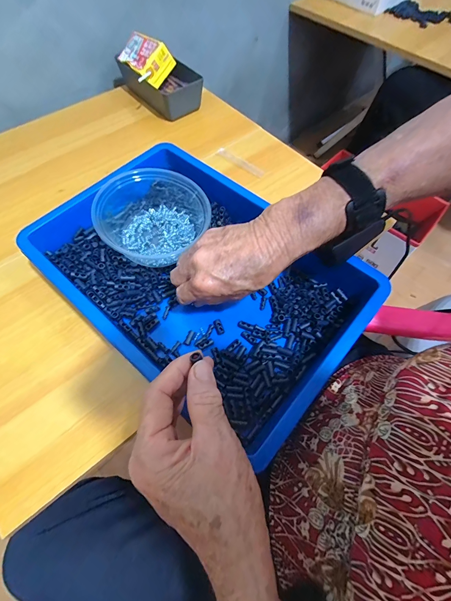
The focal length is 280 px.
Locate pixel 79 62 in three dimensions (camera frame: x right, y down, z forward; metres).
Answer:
(-0.282, -0.459, 0.544)

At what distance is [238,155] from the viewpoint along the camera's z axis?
19.45 inches

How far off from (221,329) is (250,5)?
0.860 metres

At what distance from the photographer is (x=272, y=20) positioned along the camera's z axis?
774mm

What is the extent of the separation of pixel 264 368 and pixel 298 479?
10.9 centimetres

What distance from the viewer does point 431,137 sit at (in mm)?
221

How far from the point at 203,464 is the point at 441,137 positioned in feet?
0.952

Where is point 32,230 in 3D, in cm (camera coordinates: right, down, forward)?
(-22.9, -8.3, 33.5)

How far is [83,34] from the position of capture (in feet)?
1.711

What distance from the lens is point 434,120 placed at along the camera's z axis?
22.8cm

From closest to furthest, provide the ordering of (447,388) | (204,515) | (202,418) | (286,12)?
1. (204,515)
2. (202,418)
3. (447,388)
4. (286,12)

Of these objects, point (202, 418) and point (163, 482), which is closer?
point (163, 482)

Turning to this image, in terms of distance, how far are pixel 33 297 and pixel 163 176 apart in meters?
0.232

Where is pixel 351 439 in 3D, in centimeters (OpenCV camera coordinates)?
(11.6, 12.8, 25.9)

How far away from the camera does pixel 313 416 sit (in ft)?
0.971

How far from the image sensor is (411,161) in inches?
8.93

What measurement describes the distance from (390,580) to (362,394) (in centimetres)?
14.5

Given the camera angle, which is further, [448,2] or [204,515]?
[448,2]

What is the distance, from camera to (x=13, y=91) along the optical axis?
51.5cm

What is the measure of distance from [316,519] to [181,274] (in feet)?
0.826

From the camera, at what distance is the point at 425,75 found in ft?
2.239

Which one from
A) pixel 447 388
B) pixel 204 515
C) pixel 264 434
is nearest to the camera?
pixel 204 515

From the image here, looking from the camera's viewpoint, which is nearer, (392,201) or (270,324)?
(392,201)
